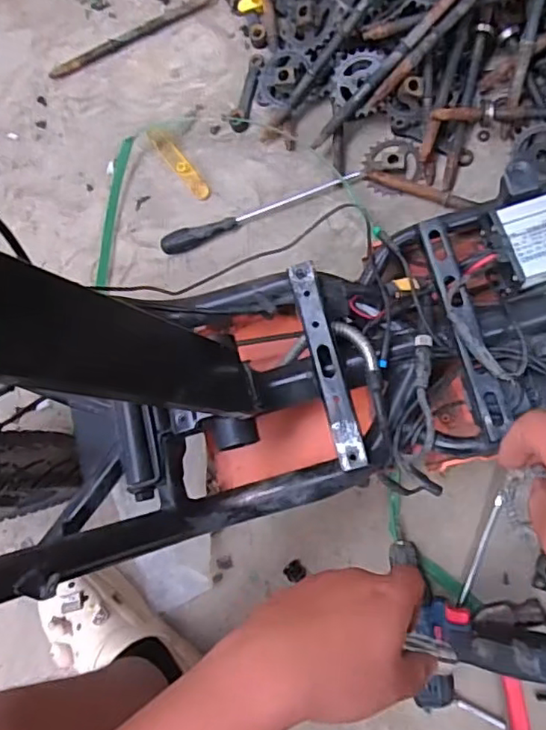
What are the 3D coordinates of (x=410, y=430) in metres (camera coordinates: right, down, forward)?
(0.122, 0.058, 0.528)

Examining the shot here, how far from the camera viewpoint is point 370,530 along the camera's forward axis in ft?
2.577

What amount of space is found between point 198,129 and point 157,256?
0.221m

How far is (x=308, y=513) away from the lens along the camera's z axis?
81.0 centimetres

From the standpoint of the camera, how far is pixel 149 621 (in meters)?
0.794

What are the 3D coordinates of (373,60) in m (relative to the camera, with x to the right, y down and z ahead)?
(0.144, -0.439, 0.846)

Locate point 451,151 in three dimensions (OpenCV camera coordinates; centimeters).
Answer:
(25.3, -30.2, 83.2)

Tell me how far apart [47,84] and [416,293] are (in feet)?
2.819

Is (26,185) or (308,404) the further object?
(26,185)

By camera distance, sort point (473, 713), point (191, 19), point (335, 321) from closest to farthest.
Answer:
point (335, 321), point (473, 713), point (191, 19)

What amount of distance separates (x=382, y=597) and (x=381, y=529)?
1.453 ft

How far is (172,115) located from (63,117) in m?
0.206

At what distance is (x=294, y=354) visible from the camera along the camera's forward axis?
58.1cm

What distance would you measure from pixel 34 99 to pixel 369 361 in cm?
87.7

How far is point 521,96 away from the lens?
826 millimetres

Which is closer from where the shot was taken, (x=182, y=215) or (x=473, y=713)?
(x=473, y=713)

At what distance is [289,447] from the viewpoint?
0.623 meters

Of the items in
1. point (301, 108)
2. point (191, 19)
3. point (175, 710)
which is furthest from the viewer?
point (191, 19)

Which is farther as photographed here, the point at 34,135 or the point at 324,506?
the point at 34,135

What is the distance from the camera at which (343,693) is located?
314 millimetres

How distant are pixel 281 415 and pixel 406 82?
52.0 cm

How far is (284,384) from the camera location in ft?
1.811

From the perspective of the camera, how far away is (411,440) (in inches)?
20.52
